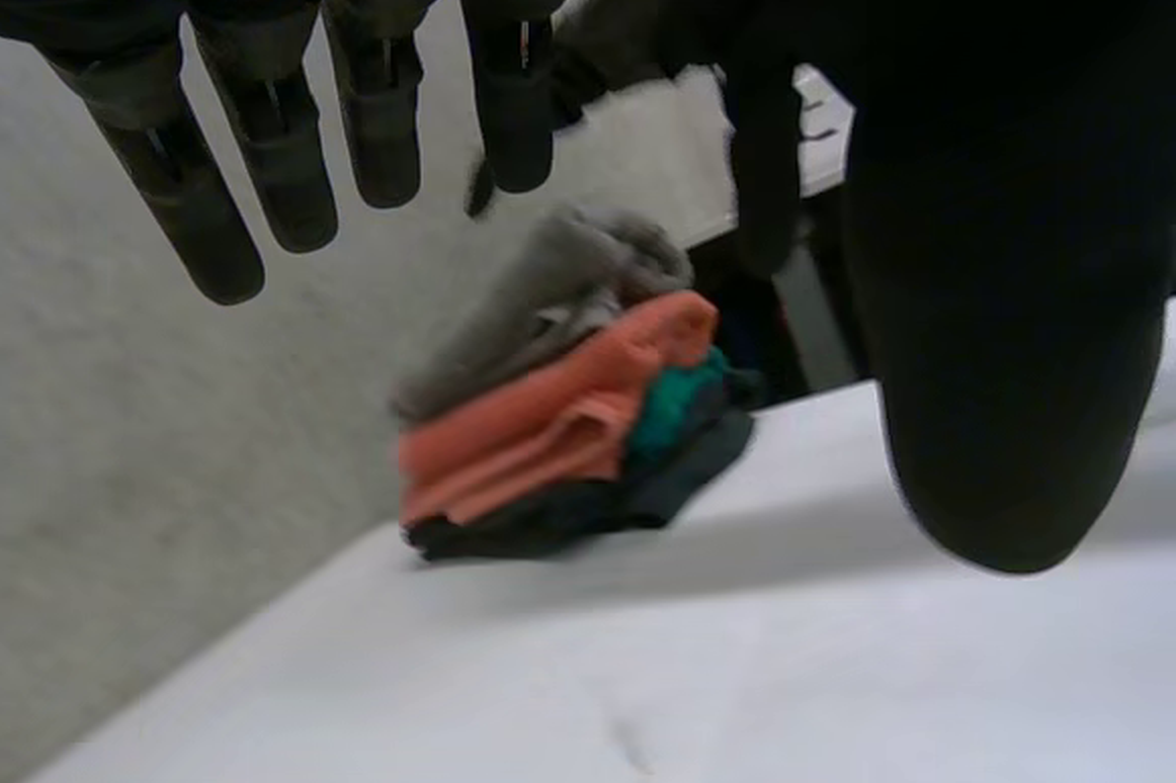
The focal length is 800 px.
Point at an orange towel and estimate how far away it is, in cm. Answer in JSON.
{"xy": [557, 421], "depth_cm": 50.2}
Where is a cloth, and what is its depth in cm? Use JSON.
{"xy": [579, 253], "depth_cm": 50.3}
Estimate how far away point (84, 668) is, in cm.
62.6
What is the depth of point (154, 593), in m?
0.686
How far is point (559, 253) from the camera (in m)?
0.501
